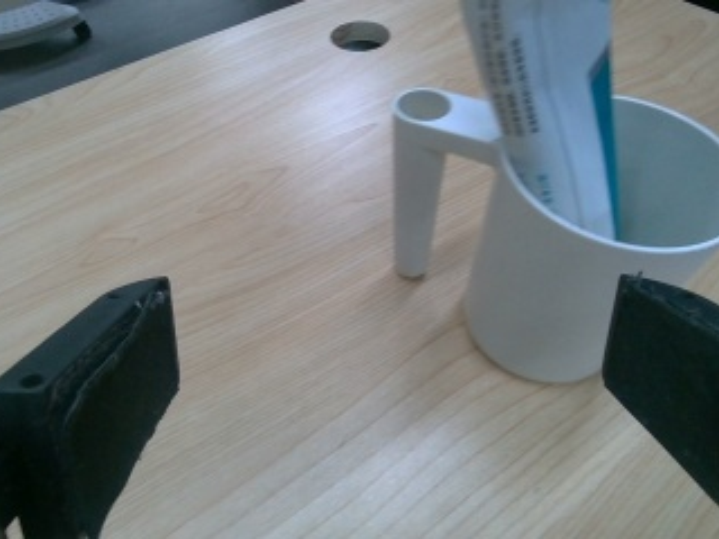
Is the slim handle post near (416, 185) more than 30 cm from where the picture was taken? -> Nope.
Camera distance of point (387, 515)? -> 18.5 cm.
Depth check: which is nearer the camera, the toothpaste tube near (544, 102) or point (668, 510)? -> The toothpaste tube near (544, 102).
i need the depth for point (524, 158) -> 15.3 cm.
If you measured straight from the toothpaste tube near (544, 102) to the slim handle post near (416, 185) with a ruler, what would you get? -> 6.8 cm.
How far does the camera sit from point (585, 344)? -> 18.5 cm.
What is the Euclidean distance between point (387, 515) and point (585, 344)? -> 9.8 cm.
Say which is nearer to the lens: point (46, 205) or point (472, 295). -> Point (472, 295).
